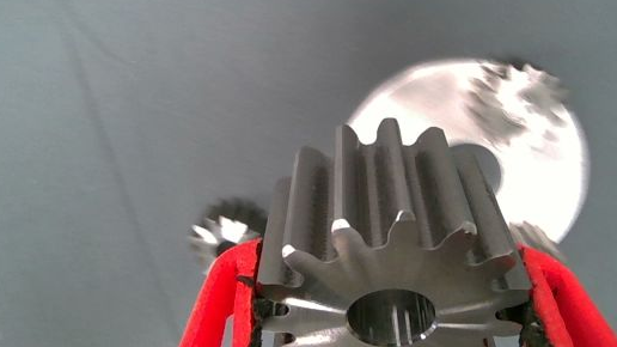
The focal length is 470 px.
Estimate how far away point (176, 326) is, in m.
0.31
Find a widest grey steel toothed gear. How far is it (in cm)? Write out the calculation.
Pixel: (392, 263)
Opposite edges: (258, 274), (509, 238)
Apparent span = √((509 - 258)² + (274 - 238)²) = 254 px
Actual span ≈ 4.2 cm
Depth = focal length × actual span / apparent span = 470 × 4.2 / 254 = 7.8 cm
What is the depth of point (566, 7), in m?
0.23
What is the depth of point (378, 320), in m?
0.09
